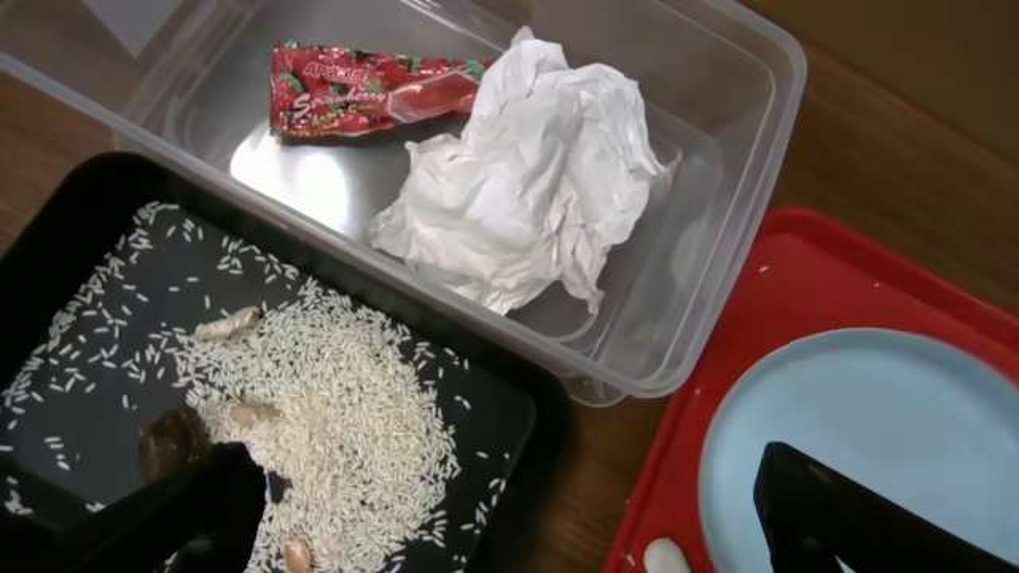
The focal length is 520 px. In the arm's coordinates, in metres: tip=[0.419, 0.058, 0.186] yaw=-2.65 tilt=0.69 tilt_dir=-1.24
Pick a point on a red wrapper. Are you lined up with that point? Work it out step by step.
Red wrapper: pixel (374, 88)
Where the gripper would land if lowered straight down: (459, 428)
Gap right in the image ≈ -0.056 m
Gap up in the image ≈ 0.194 m
Image right, in the arm's axes = (cos(yaw), sin(yaw)) = (cos(-2.65), sin(-2.65)) = (-0.882, -0.472)
Image up, in the arm's axes = (-sin(yaw), cos(yaw)) = (0.472, -0.882)
Move = gap right × image right + gap up × image up = -0.056 × (-0.882, -0.472) + 0.194 × (0.472, -0.882) = (0.141, -0.145) m
Goal = tip + move = (0.419, 0.058) + (0.141, -0.145) = (0.560, -0.087) m
Length of the move = √(0.141² + (-0.145)²) = 0.202 m
Lined up (within 0.02 m)? 0.202 ≥ 0.02, so no
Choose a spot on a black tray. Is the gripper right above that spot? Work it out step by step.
Black tray: pixel (96, 207)
Where the gripper would land if lowered straight down: (459, 428)
Gap right in the image ≈ -0.188 m
Gap up in the image ≈ 0.107 m
Image right, in the arm's axes = (cos(yaw), sin(yaw)) = (cos(-2.65), sin(-2.65)) = (-0.882, -0.472)
Image up, in the arm's axes = (-sin(yaw), cos(yaw)) = (0.472, -0.882)
Move = gap right × image right + gap up × image up = -0.188 × (-0.882, -0.472) + 0.107 × (0.472, -0.882) = (0.216, -0.006) m
Goal = tip + move = (0.419, 0.058) + (0.216, -0.006) = (0.635, 0.052) m
Length of the move = √(0.216² + (-0.006)²) = 0.216 m
Lined up (within 0.02 m)? 0.216 ≥ 0.02, so no
